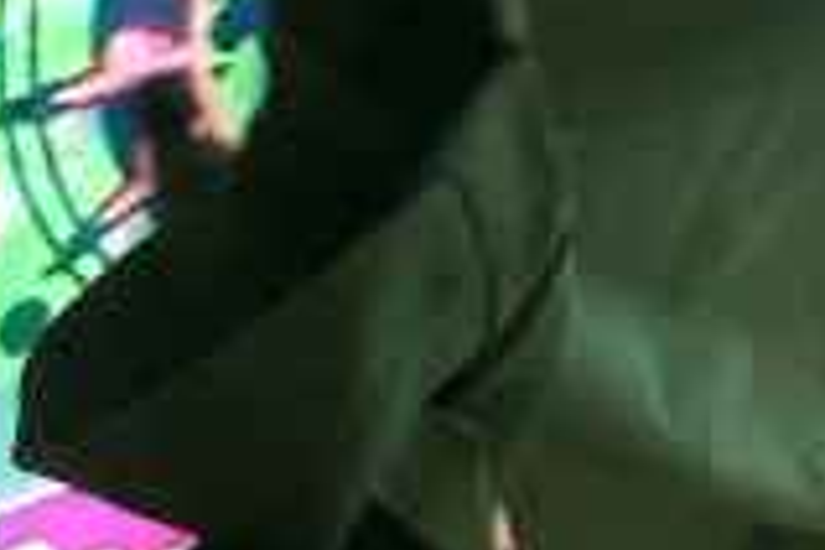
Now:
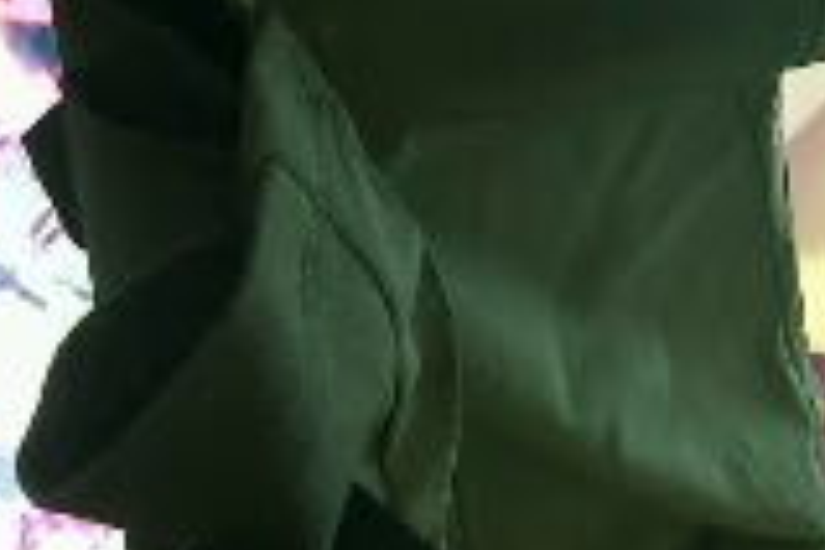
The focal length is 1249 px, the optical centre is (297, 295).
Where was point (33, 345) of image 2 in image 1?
hidden
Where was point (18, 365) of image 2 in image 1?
hidden
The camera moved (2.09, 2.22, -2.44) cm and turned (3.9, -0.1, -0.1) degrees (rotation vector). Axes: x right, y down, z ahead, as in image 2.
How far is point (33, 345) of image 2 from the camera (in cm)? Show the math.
In image 1: hidden, so can't triangulate
Depth ≈ 25.6 cm
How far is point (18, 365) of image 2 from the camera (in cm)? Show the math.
In image 1: hidden, so can't triangulate
Depth ≈ 25.5 cm
